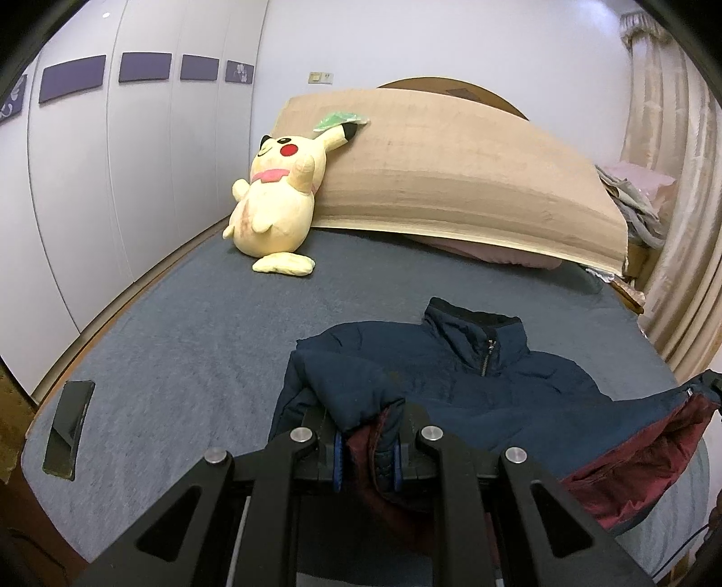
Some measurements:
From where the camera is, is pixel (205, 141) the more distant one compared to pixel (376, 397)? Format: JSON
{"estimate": true}

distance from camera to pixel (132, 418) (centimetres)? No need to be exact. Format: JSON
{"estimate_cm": 24}

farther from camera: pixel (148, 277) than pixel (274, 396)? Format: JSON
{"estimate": true}

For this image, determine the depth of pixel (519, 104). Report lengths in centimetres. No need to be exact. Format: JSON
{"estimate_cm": 120}

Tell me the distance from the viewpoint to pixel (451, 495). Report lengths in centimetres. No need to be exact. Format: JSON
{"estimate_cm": 5}

